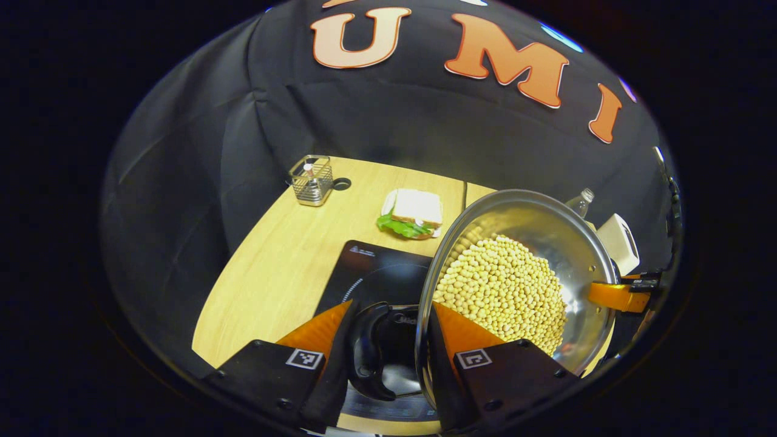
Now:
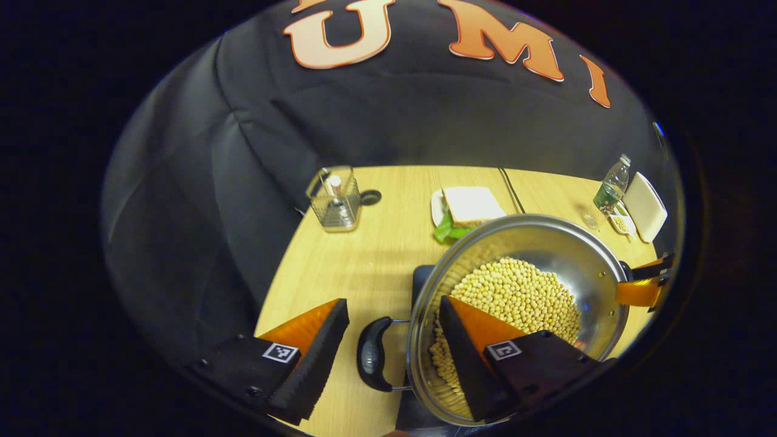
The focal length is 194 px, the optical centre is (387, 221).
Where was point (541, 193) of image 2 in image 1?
hidden
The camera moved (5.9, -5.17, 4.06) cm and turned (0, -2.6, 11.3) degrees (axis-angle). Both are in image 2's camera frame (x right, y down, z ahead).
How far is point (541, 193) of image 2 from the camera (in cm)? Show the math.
In image 1: hidden, so can't triangulate
Depth by eye ≈ 44.4 cm
